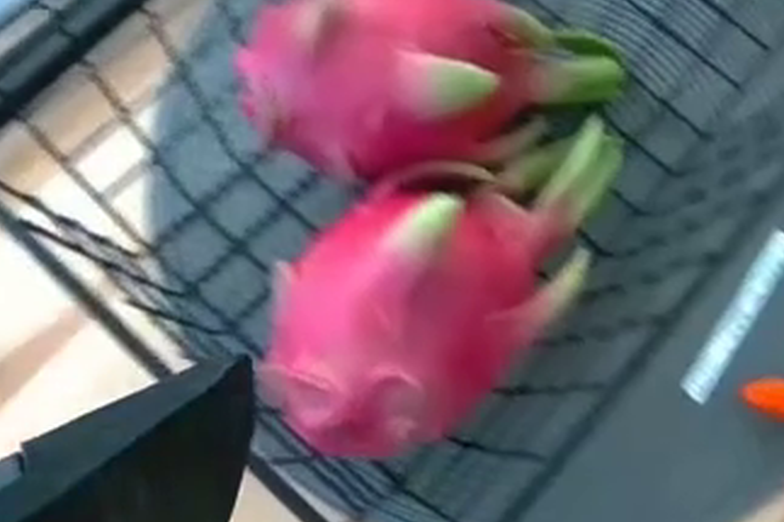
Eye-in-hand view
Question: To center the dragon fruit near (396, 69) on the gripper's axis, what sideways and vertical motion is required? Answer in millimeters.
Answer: left by 47, up by 21

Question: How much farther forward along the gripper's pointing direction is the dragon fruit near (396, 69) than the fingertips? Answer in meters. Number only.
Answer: 0.214

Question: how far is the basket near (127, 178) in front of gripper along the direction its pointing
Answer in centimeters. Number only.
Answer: 26.2

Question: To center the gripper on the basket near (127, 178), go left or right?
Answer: left

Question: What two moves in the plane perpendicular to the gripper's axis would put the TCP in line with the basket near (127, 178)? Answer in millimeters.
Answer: left by 182, down by 34

